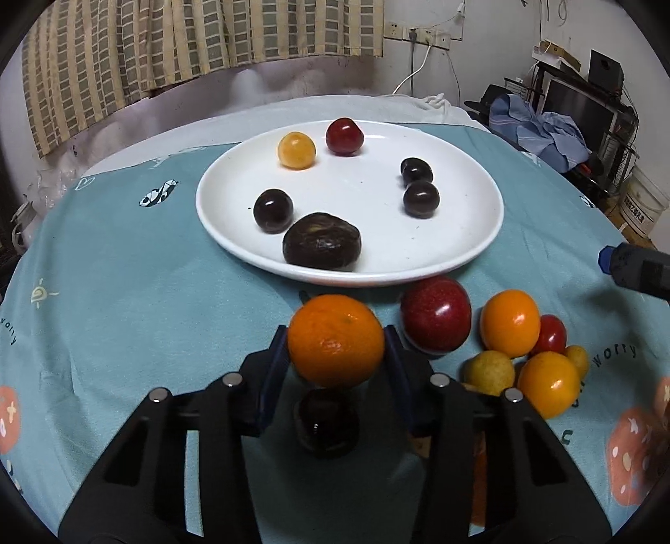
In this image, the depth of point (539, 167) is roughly 31 centimetres.
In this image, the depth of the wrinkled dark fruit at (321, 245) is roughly 13 centimetres.
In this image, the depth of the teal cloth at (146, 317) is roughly 14 centimetres.
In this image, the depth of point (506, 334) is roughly 11 centimetres.
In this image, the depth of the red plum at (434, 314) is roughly 11 centimetres.
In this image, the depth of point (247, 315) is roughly 14 centimetres.
